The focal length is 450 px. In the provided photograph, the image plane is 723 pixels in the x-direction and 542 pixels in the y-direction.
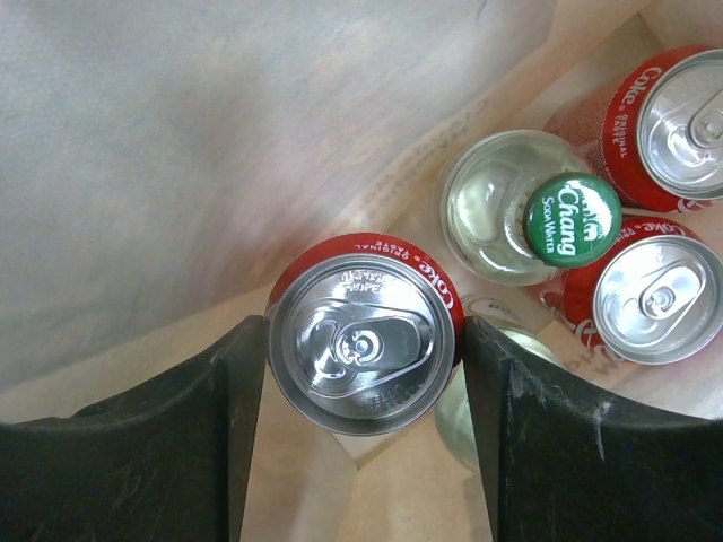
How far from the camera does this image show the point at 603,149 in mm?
187

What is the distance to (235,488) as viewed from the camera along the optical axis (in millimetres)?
109

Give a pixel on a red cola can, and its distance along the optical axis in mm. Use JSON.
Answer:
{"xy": [364, 343], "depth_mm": 128}

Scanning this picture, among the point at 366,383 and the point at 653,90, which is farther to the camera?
the point at 653,90

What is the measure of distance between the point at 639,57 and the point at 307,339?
0.271 m

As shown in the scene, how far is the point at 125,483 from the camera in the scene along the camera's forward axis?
0.061 metres

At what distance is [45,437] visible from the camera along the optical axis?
0.151 ft

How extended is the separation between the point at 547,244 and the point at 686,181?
0.303ft

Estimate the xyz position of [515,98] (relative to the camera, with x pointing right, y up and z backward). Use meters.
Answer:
(0.084, 0.102, -0.252)

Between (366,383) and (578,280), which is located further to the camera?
(578,280)

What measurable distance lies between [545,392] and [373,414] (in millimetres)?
57

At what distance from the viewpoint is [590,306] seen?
0.599ft

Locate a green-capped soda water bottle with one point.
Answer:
(574, 220)

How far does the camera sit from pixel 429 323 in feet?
0.419

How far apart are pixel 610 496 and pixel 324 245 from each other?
0.308ft

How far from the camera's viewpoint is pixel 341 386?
0.127m

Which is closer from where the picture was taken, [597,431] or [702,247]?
[597,431]

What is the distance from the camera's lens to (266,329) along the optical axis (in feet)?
0.455

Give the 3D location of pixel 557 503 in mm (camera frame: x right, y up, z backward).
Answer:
(32, -38, -75)
